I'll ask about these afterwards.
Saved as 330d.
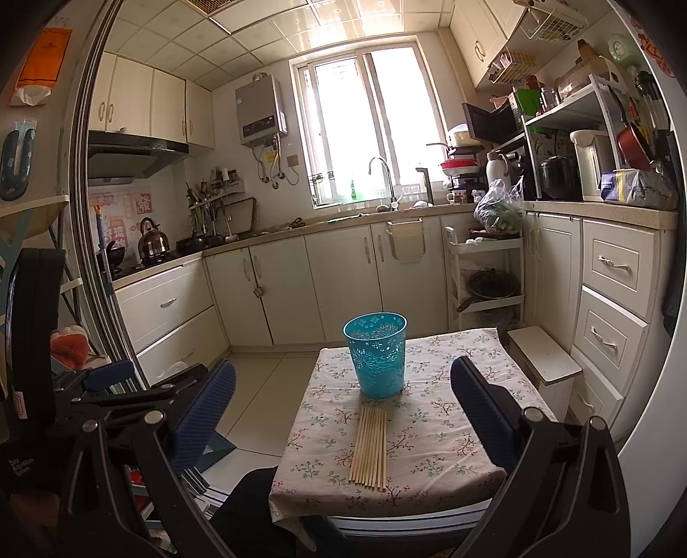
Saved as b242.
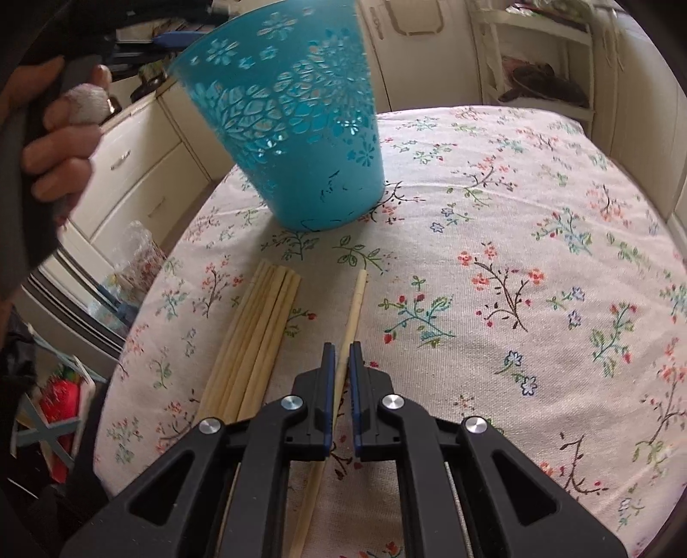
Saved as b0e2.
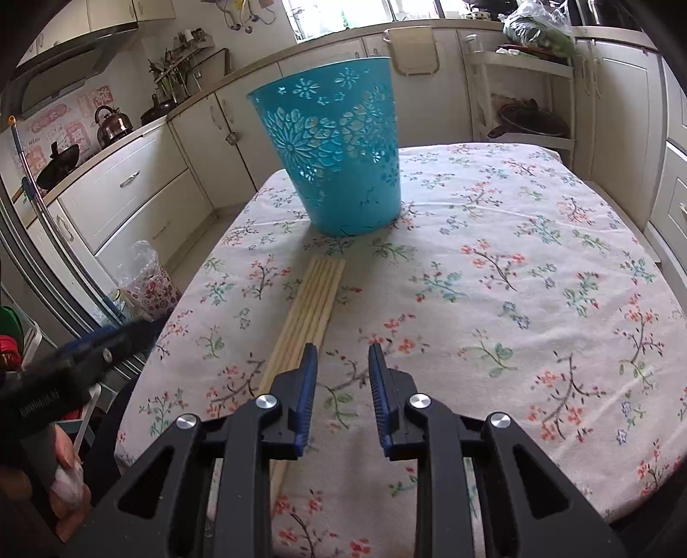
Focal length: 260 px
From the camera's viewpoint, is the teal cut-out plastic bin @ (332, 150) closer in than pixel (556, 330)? No
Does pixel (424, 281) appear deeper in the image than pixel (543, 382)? Yes
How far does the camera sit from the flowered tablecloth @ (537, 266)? 16.8 centimetres
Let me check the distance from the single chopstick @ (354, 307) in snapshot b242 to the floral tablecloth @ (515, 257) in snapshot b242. 10.3 centimetres
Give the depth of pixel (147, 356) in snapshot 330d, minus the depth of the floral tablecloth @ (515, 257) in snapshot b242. 91.9 centimetres
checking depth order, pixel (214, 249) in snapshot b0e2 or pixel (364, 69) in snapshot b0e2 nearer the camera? Pixel (364, 69) in snapshot b0e2
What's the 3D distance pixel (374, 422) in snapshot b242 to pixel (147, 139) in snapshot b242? 154.0 centimetres
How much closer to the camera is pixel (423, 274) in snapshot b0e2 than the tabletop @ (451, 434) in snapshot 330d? 19.8 centimetres
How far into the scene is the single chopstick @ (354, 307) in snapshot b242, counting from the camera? 14.7 centimetres
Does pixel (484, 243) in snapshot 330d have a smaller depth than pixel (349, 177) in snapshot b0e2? No
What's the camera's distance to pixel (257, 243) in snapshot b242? 21.3 centimetres
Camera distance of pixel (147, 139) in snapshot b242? 90.8 centimetres
